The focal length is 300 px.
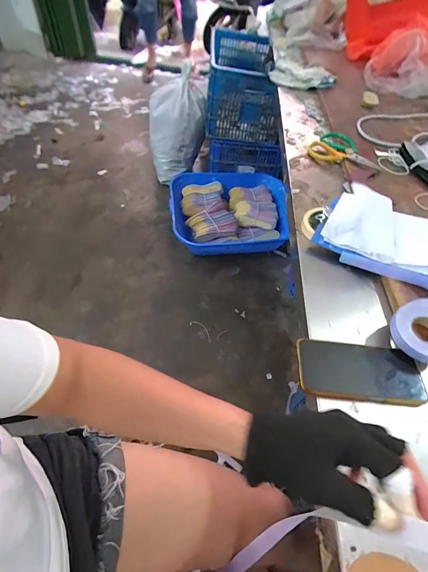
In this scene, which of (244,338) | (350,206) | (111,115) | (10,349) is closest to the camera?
(10,349)

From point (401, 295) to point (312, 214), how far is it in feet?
0.701

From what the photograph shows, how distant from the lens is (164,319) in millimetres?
1258

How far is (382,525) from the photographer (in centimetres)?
20.9

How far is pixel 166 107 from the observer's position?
1509 millimetres

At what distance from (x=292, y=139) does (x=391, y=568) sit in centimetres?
81.8

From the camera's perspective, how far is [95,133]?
2.033 m

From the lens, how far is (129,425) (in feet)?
0.963

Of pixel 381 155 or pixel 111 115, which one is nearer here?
pixel 381 155

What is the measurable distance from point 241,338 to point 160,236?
25.70 inches

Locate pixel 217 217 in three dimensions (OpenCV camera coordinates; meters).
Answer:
(0.018, -0.328, 1.442)

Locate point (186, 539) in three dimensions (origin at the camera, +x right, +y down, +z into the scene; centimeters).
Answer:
(-3.5, 32.8, 38.7)

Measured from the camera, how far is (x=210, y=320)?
1254mm

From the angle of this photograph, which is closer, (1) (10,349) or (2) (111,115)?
(1) (10,349)

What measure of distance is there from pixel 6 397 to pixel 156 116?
1591 mm

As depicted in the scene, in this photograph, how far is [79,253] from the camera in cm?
149.5

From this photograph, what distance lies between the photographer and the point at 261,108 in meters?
1.392

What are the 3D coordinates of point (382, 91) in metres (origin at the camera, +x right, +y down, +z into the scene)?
(0.532, -0.611, 0.942)

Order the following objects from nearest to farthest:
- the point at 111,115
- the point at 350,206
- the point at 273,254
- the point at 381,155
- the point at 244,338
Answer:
the point at 350,206 < the point at 381,155 < the point at 244,338 < the point at 273,254 < the point at 111,115

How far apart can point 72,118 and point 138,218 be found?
1.111 metres

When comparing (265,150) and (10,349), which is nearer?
(10,349)

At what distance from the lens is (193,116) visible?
1.516 meters

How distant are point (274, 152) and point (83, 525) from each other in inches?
63.32
